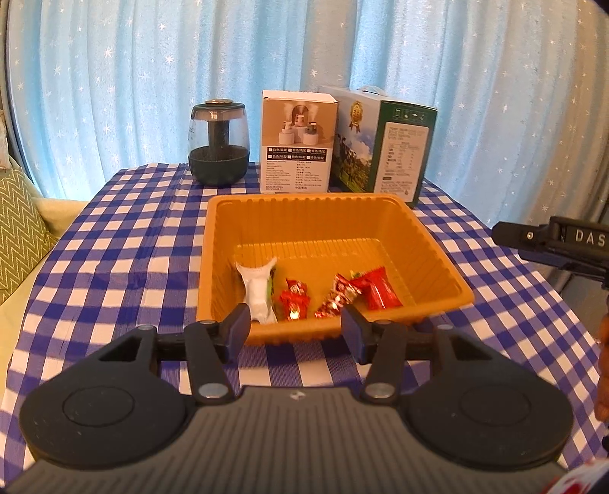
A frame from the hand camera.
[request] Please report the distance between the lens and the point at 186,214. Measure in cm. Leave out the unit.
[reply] 45
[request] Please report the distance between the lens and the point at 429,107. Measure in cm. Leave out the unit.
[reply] 42
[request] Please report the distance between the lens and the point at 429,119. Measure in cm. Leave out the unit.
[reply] 43
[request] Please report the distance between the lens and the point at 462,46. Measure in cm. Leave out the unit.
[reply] 59
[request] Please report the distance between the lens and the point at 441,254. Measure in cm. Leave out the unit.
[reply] 31
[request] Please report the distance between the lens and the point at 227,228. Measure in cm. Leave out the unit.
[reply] 36
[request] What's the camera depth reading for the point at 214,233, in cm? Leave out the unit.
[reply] 30
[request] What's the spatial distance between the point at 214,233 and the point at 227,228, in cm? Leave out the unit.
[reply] 6
